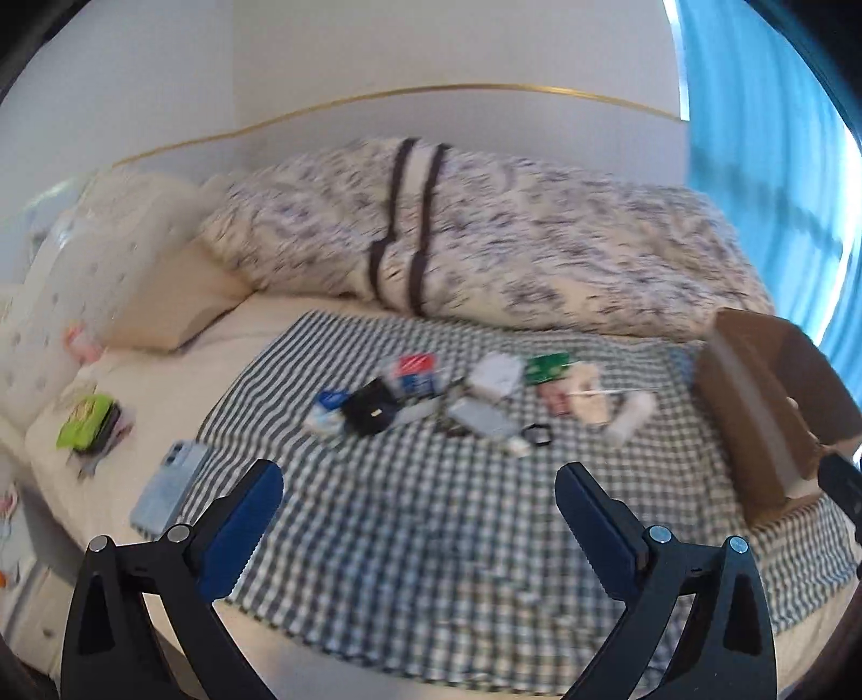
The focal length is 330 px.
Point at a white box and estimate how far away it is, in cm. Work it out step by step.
Position in the image: (496, 377)
Opposite edges: (474, 367), (520, 384)
Size in the image = sqrt((520 - 474)**2 + (384 - 367)**2) = 49 px
Actual size ~ 7.2 cm
Depth = focal length * actual size / size in the image = 330 * 7.2 / 49 = 48.5 cm
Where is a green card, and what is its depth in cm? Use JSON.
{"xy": [547, 366], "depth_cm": 47.2}
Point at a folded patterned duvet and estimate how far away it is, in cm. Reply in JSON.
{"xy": [485, 237], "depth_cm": 72.4}
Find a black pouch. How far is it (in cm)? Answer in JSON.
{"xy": [372, 412], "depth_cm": 41.2}
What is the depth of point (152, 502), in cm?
31.7
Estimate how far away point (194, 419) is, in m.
0.452
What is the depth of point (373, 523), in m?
0.319
